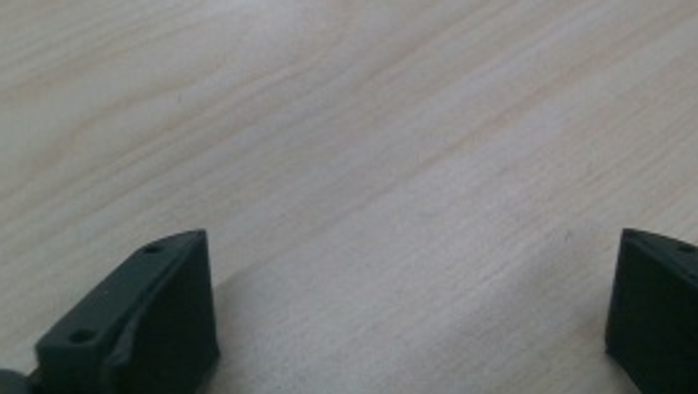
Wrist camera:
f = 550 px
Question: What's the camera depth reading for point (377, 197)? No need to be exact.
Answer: 12 cm

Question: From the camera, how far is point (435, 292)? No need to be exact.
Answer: 11 cm

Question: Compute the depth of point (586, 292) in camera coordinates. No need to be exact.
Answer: 11 cm

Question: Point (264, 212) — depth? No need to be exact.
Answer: 12 cm

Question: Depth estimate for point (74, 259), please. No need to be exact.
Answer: 11 cm

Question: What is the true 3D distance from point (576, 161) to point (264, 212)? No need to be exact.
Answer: 7 cm

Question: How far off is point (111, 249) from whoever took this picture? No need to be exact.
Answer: 12 cm

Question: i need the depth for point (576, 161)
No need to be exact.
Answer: 13 cm

